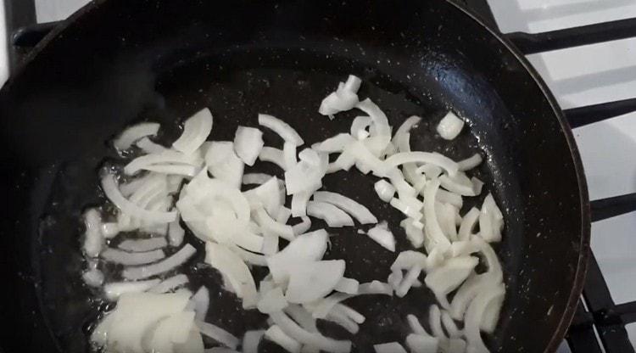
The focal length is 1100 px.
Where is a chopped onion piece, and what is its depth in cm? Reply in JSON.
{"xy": [131, 206], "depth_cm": 49.7}
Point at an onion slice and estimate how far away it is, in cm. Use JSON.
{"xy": [194, 131], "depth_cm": 52.0}
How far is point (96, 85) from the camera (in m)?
0.512
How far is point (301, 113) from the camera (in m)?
0.536
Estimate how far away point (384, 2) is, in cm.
53.1
